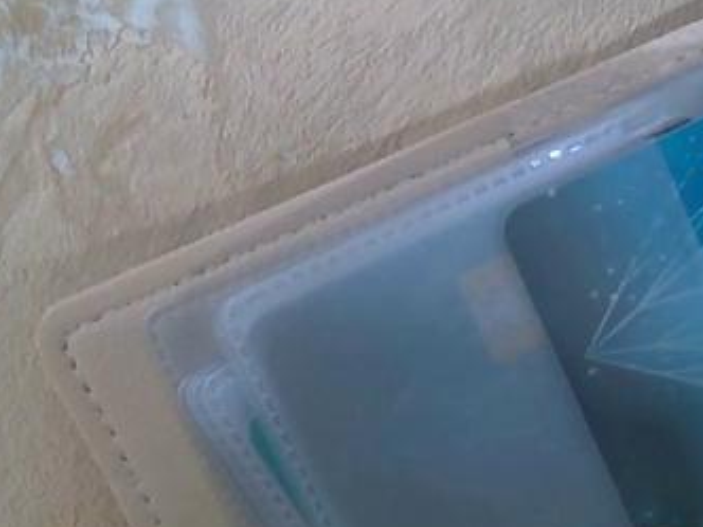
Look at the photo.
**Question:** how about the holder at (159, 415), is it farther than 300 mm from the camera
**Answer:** no

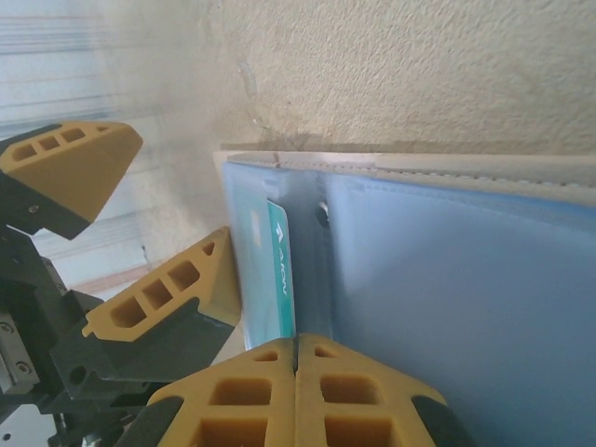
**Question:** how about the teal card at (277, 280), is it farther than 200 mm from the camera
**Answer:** no

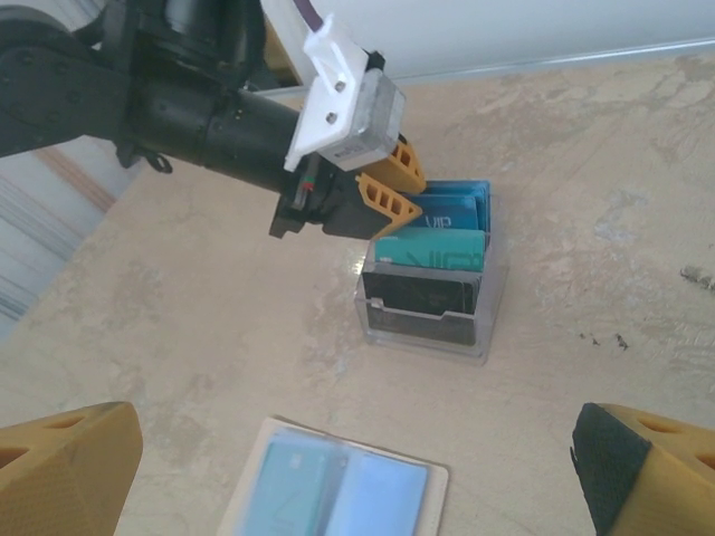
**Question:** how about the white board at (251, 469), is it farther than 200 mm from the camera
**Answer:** yes

